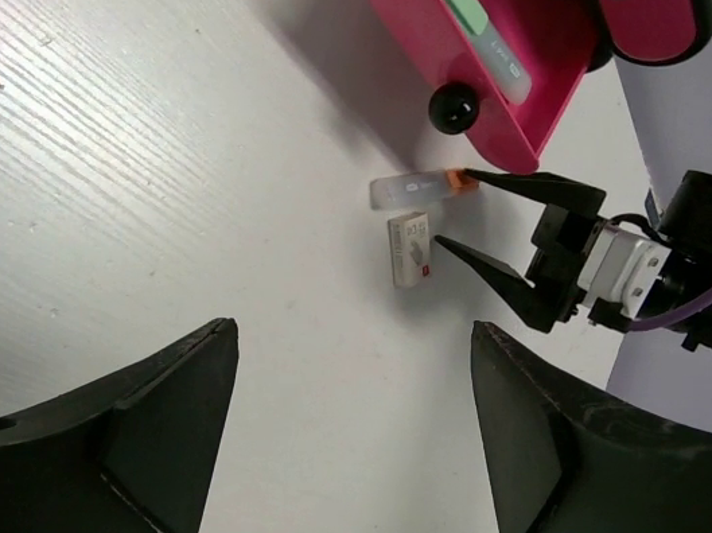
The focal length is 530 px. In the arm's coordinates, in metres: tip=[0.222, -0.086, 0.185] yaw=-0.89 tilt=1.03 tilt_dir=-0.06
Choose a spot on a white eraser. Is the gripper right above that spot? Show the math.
White eraser: at (409, 230)
Where the gripper would land: (103, 261)
Error right in the image ≈ 0.216 m
Error up in the image ≈ -0.001 m
Image right, in the arm's axes = (cos(yaw), sin(yaw)) = (cos(-0.89), sin(-0.89)) = (0.629, -0.777)
Image up, in the arm's axes = (-sin(yaw), cos(yaw)) = (0.777, 0.629)
Move = error right × image right + error up × image up = 0.216 × (0.629, -0.777) + (-0.001) × (0.777, 0.629) = (0.135, -0.168) m
Target = tip + move = (0.222, -0.086) + (0.135, -0.168) = (0.357, -0.254) m
Distance to move = √(0.135² + (-0.168)²) = 0.216 m
Lined up (within 0.02 m)? 0.216 ≥ 0.02, so no
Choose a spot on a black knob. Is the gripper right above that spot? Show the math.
Black knob: at (454, 105)
Where the gripper would land: (103, 261)
Error right in the image ≈ 0.168 m
Error up in the image ≈ 0.082 m
Image right, in the arm's axes = (cos(yaw), sin(yaw)) = (cos(-0.89), sin(-0.89)) = (0.629, -0.777)
Image up, in the arm's axes = (-sin(yaw), cos(yaw)) = (0.777, 0.629)
Move = error right × image right + error up × image up = 0.168 × (0.629, -0.777) + 0.082 × (0.777, 0.629) = (0.169, -0.079) m
Target = tip + move = (0.222, -0.086) + (0.169, -0.079) = (0.391, -0.165) m
Distance to move = √(0.169² + (-0.079)²) = 0.187 m
Lined up (within 0.02 m)? 0.187 ≥ 0.02, so no
